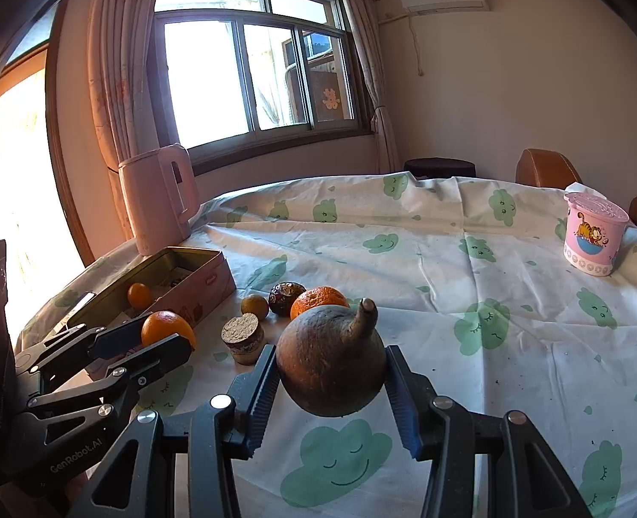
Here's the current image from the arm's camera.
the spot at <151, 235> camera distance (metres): 0.471
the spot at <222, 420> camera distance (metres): 0.065
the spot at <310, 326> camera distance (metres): 0.099
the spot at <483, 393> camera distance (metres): 0.120
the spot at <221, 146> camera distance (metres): 1.302
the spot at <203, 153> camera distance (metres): 1.231
